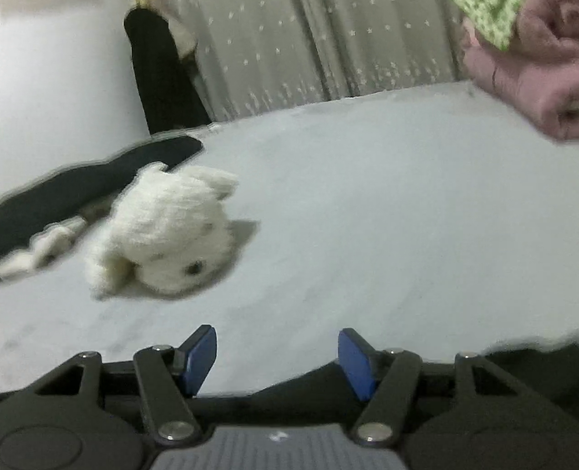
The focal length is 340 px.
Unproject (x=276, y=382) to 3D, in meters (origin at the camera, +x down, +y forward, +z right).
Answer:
(0.101, 0.218, -0.008)

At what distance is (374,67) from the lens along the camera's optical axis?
5.920 feet

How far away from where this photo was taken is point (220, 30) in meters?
1.889

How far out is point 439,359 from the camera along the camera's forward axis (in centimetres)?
19.5

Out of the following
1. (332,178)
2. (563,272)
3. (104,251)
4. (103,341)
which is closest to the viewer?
(563,272)

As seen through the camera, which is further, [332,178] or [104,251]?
[332,178]

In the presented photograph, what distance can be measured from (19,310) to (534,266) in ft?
2.287

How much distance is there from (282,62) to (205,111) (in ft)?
2.236

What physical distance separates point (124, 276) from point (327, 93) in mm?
1878

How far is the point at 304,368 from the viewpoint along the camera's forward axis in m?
0.222

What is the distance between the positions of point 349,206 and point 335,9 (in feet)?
5.897

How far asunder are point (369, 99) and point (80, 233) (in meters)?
0.914

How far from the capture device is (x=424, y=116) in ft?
2.236

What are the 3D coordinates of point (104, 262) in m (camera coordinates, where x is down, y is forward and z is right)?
(0.032, 0.363, -0.223)

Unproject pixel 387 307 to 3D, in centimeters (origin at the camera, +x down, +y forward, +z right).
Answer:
(5.5, 25.1, 7.6)

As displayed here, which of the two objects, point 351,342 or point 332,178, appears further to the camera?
point 332,178

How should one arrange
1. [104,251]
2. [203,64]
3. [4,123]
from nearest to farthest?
1. [104,251]
2. [4,123]
3. [203,64]

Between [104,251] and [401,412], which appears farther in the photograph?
[104,251]

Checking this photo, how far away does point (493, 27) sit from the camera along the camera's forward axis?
1.617 feet

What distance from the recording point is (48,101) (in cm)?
142.0

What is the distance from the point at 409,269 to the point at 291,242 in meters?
0.143

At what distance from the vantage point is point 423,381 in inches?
3.36

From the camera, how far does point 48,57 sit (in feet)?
4.507
